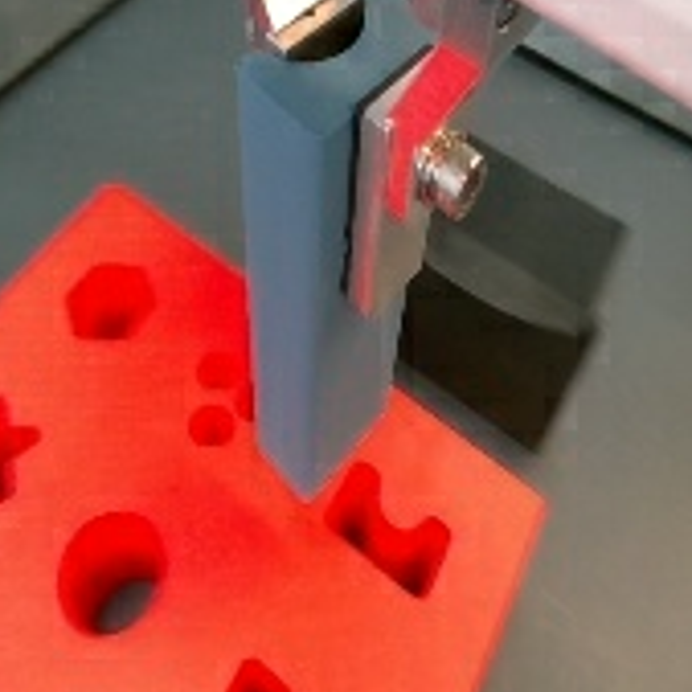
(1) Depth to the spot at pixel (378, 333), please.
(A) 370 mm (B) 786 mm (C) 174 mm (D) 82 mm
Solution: C
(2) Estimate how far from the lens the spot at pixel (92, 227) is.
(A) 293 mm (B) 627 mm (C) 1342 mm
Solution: A
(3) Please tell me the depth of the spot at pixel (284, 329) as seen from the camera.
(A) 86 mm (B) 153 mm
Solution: B
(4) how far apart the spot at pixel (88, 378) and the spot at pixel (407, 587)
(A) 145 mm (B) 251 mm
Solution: A
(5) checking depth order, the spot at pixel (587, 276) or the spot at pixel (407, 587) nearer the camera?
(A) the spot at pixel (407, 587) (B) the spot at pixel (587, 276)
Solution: A
